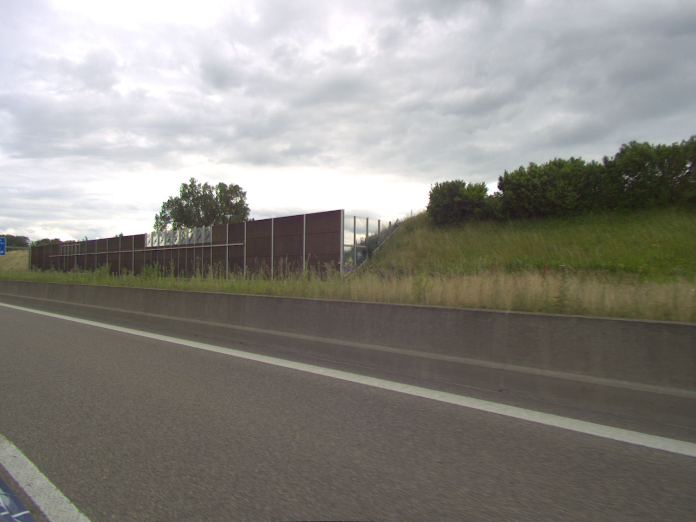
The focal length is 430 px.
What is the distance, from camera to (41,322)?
1165 centimetres

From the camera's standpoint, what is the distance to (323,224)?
41.2m

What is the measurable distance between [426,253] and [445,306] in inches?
1425

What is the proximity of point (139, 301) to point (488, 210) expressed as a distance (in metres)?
36.6

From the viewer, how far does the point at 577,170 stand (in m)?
37.1

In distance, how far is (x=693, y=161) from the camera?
107ft

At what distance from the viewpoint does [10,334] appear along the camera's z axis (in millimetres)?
9596

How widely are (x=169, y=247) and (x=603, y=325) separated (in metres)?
62.5

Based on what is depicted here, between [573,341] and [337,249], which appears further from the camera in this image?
[337,249]

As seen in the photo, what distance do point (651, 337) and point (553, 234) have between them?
3467cm

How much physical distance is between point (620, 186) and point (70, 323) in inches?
1487

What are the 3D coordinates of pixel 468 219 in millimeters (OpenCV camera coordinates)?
(11947, -3962, 43767)

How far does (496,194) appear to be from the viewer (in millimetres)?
43412

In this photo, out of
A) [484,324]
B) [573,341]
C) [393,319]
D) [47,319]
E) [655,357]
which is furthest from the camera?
[47,319]

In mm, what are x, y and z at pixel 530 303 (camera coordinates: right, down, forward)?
(2356, 539, 5706)

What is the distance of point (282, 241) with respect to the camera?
4495 cm

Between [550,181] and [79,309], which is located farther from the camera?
[550,181]

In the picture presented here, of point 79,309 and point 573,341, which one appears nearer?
point 573,341

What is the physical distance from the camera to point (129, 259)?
68521 millimetres

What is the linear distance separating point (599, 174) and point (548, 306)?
3707 cm

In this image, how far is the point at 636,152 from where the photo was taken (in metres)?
34.7

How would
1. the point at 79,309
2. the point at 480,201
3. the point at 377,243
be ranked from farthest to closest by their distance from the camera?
the point at 377,243
the point at 480,201
the point at 79,309

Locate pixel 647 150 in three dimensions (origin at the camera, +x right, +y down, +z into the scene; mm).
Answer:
(22651, -8132, 33811)
